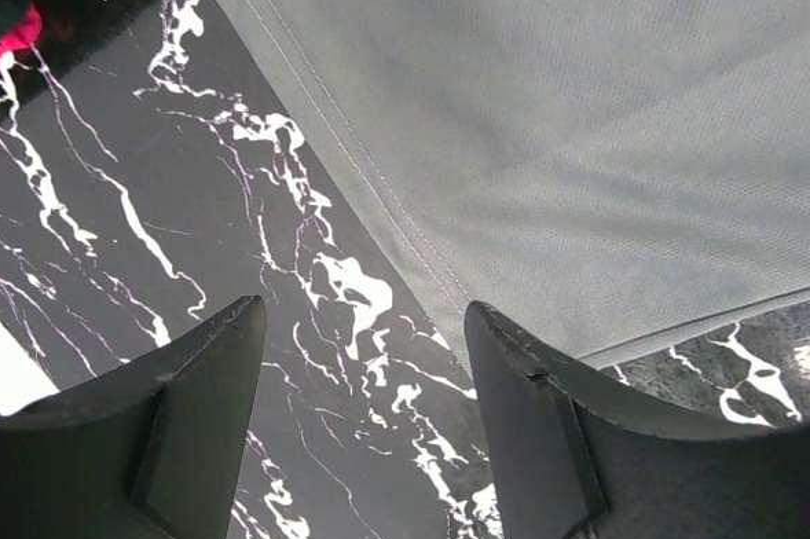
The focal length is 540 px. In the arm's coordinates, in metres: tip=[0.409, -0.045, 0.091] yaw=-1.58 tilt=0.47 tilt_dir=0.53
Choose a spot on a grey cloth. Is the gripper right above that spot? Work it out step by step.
Grey cloth: pixel (552, 102)
Where the gripper would land: (416, 209)
Offset right in the picture ≈ 0.046 m
Offset up in the picture ≈ 0.046 m
Picture right, in the arm's axes = (cos(yaw), sin(yaw)) = (cos(-1.58), sin(-1.58)) = (-0.009, -1.000)
Picture up, in the arm's axes = (-sin(yaw), cos(yaw)) = (1.000, -0.009)
Move = offset right × picture right + offset up × picture up = 0.046 × (-0.009, -1.000) + 0.046 × (1.000, -0.009) = (0.046, -0.046) m
Goal = tip + move = (0.409, -0.045) + (0.046, -0.046) = (0.455, -0.091) m
Distance to move = √(0.046² + (-0.046)²) = 0.065 m
Lined up (within 0.02 m)? 0.065 ≥ 0.02, so no
